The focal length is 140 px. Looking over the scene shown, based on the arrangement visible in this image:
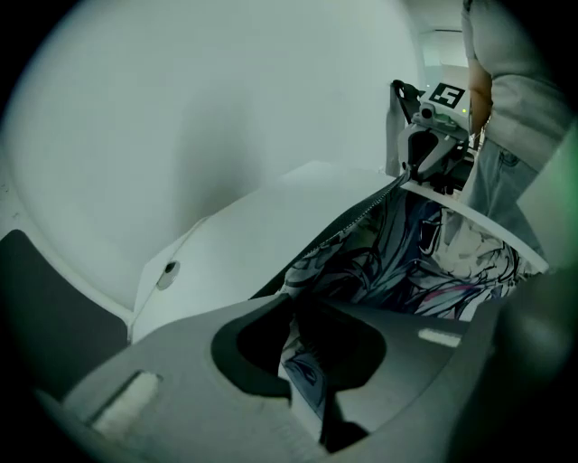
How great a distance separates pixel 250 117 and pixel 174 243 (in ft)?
1.322

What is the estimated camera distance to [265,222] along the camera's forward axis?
0.235 meters

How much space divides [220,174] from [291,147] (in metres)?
0.253

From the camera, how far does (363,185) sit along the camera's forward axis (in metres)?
0.243

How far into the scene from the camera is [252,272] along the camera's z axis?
0.541 feet

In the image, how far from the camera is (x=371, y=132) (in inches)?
26.32

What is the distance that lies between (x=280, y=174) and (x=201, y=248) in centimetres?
34.4

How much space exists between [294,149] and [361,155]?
1.642ft

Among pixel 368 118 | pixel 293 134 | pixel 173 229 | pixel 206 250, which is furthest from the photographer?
pixel 368 118

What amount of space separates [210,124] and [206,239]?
0.292 metres

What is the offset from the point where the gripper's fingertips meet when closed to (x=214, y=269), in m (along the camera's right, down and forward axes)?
(-0.124, 0.007, 0.077)

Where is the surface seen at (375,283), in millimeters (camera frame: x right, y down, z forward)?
(84, 54, 118)

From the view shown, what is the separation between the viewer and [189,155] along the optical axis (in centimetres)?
27.4

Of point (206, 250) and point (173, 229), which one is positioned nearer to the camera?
point (206, 250)

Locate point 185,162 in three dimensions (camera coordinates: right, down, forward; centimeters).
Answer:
(-26.7, -17.1, 27.5)

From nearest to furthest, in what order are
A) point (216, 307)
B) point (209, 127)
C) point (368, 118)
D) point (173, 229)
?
point (216, 307)
point (209, 127)
point (173, 229)
point (368, 118)

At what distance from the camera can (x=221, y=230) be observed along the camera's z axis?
26.0 centimetres

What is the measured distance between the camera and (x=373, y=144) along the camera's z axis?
2.383 feet

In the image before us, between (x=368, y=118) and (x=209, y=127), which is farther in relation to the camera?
(x=368, y=118)

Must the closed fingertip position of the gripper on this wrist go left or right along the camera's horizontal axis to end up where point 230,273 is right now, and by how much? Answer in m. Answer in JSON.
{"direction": "left", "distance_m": 0.090}

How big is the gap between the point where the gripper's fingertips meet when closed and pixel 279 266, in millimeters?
56

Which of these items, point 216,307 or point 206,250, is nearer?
point 216,307

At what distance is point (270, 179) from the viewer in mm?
438

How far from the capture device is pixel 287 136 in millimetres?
405

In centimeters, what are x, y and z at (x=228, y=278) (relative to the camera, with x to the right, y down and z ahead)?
(-8.4, 6.6, 16.8)

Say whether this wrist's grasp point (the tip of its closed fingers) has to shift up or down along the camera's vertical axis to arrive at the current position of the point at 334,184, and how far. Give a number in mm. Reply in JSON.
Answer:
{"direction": "up", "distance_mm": 150}

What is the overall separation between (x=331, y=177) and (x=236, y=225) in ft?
0.780
